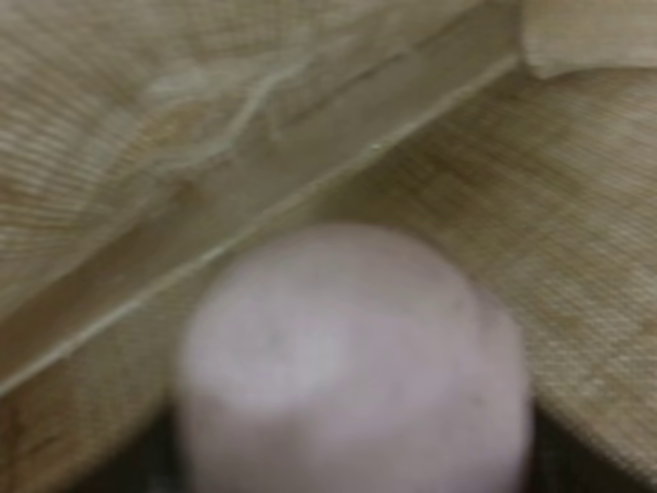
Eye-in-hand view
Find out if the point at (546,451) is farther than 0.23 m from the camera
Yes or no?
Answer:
no
